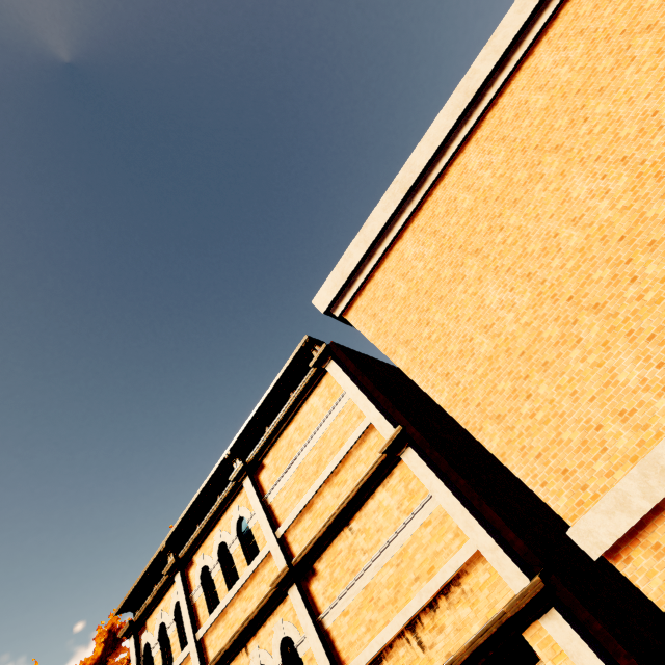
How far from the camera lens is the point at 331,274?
351 inches

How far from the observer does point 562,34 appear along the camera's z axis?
22.4 feet

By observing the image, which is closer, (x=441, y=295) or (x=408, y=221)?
(x=441, y=295)

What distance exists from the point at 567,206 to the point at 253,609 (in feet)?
34.6

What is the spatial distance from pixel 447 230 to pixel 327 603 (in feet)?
26.7

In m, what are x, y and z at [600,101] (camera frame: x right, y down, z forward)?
(4.83, -4.18, 6.01)

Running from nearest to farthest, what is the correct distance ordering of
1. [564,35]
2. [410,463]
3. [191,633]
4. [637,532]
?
[637,532] < [410,463] < [564,35] < [191,633]

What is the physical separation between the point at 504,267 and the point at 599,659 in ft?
18.6

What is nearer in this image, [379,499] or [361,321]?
[379,499]

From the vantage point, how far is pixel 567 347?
5.30m

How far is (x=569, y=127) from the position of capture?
20.4 ft

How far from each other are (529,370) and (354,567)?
4989mm

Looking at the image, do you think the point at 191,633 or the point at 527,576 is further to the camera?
the point at 191,633

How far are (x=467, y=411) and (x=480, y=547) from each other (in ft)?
6.82

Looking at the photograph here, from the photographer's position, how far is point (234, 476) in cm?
903

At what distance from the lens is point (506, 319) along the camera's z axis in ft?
19.7

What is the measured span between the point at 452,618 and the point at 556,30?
11309mm

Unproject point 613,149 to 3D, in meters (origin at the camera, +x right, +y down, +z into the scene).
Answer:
(4.78, -3.12, 5.66)

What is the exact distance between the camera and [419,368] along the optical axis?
6.84m

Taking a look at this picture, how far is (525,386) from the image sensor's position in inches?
218

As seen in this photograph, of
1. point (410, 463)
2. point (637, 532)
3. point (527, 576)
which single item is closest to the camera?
point (637, 532)

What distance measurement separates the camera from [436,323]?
22.5 feet

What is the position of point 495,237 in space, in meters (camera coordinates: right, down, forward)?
(3.21, -1.88, 6.57)
